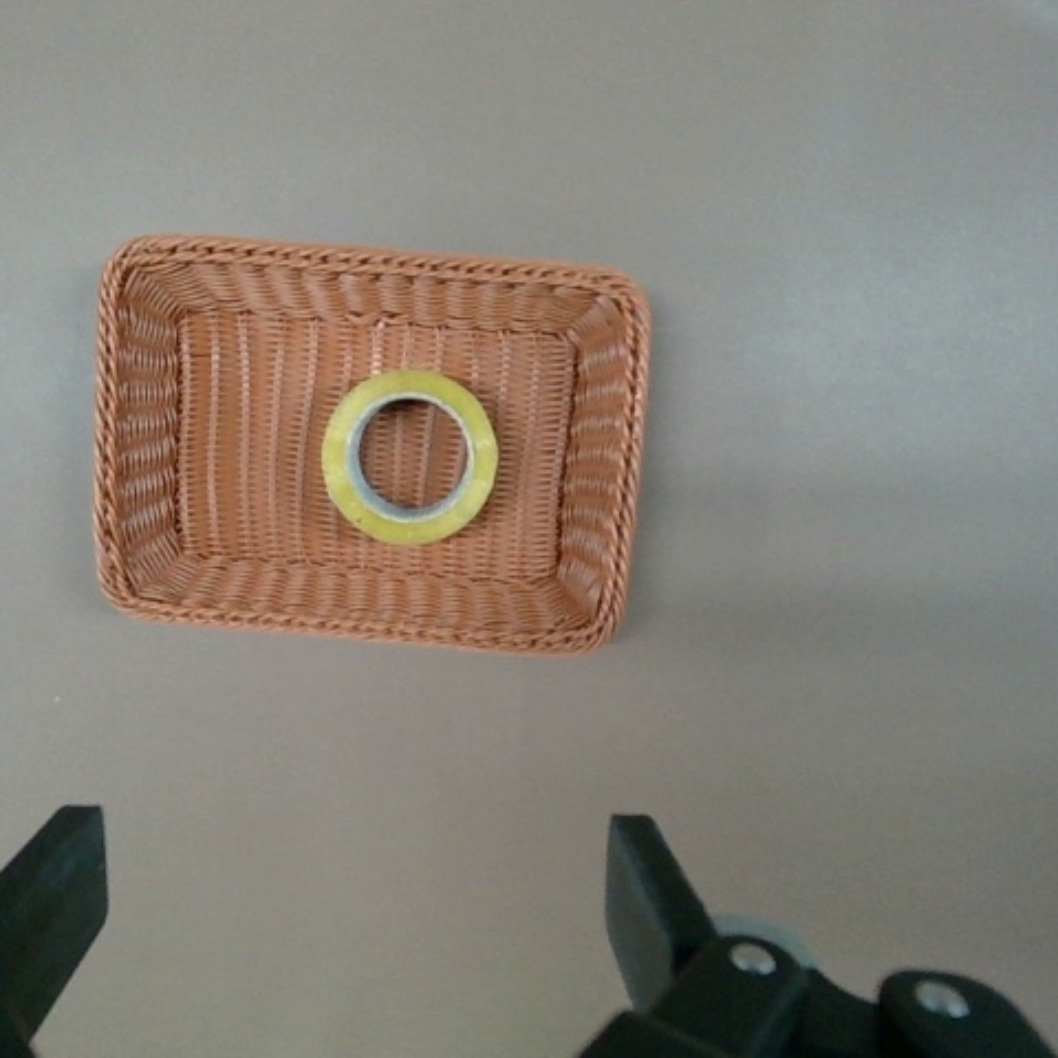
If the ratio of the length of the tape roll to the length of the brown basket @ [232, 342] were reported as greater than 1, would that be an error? Yes.
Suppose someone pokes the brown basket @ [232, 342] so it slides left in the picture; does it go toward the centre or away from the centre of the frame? Away from the centre.
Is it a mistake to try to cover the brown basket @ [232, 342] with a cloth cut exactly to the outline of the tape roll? Yes.
